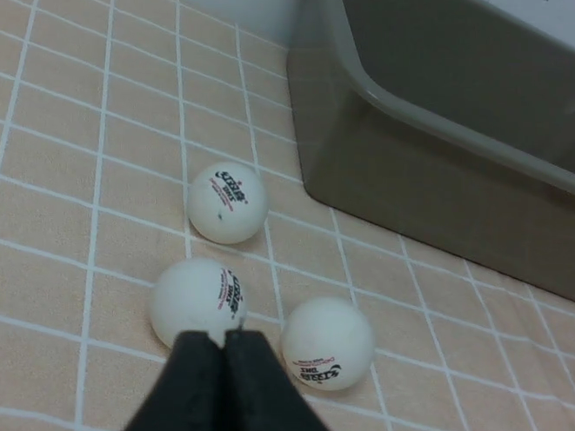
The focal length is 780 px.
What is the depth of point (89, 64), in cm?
45.5
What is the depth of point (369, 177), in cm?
43.5
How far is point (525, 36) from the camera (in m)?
0.589
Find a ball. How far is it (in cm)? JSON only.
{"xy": [326, 341], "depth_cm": 32.6}
